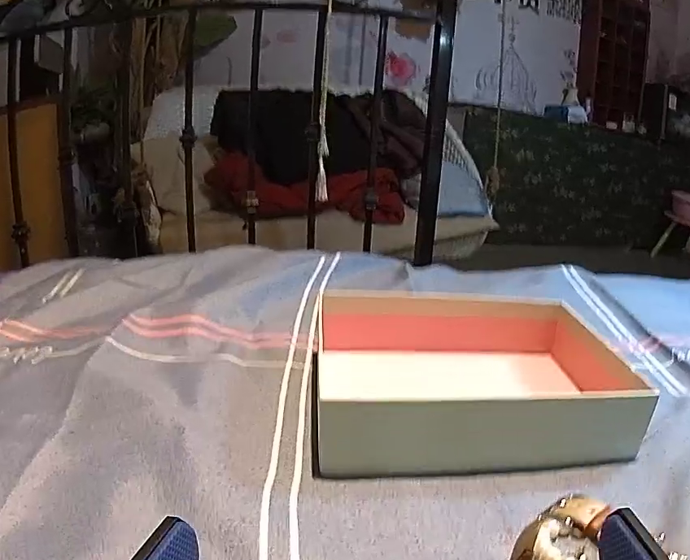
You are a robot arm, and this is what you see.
the spot at pixel (620, 425) camera depth (cm) = 24.9
depth of the bedspread at (77, 412) (cm) = 28.2
est. distance the open box at (484, 420) to the bedspread at (77, 412) (cm) = 25.0
Distance (the spot at pixel (620, 425), the spot at pixel (661, 338)) (cm) = 22.8
the open box at (484, 420) camera depth (cm) = 24.2
